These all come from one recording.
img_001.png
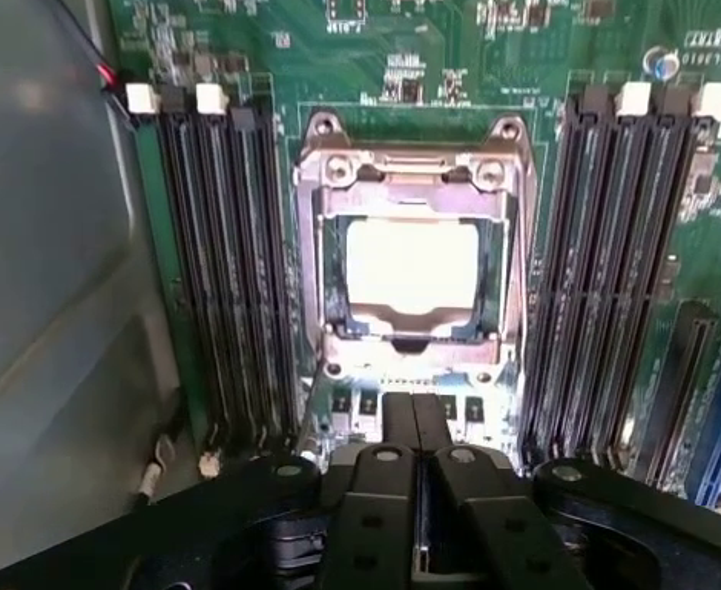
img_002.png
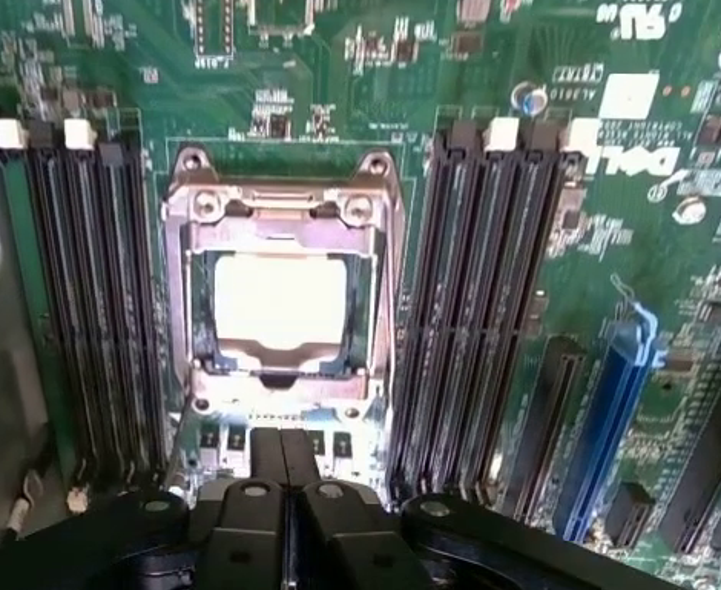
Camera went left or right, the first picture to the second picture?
right

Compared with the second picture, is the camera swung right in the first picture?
no

